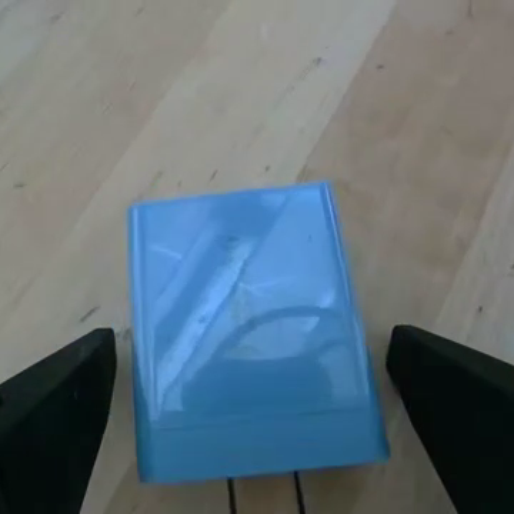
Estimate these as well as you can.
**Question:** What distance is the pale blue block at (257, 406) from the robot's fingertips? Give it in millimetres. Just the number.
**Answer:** 30

